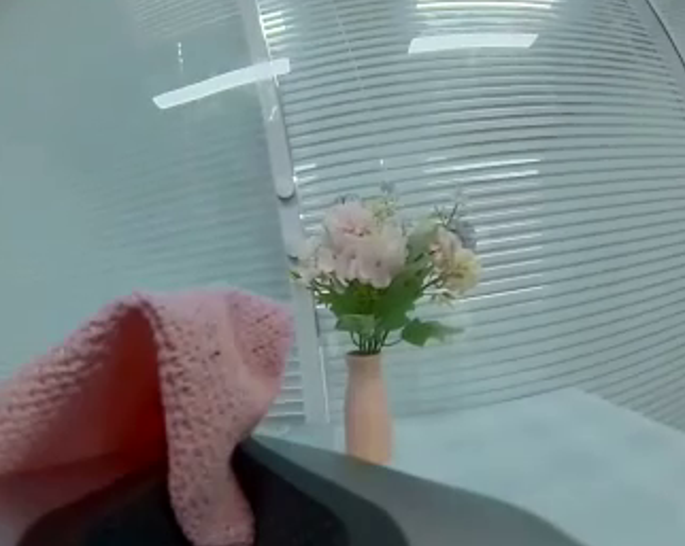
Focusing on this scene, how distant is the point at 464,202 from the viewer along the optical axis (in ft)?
1.758

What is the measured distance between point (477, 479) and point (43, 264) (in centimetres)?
82.0

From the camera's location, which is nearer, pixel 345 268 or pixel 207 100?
pixel 345 268

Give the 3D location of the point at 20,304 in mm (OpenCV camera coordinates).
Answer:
(-696, 76, 468)

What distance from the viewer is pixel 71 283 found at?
0.485 m

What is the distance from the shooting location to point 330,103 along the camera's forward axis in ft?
1.738

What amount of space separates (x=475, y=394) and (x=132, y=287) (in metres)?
0.614

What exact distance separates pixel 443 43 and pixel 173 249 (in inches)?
24.85

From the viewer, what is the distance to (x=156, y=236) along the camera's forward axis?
0.504 metres

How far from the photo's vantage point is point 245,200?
1.691 feet

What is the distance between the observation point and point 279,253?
1.682 ft

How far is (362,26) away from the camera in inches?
21.49

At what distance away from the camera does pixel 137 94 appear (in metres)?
0.511

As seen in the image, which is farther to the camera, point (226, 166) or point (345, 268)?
point (226, 166)

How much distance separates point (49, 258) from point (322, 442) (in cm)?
64.2

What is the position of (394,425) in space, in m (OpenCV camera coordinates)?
(0.087, 0.227, 0.480)

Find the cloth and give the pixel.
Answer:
(132, 381)
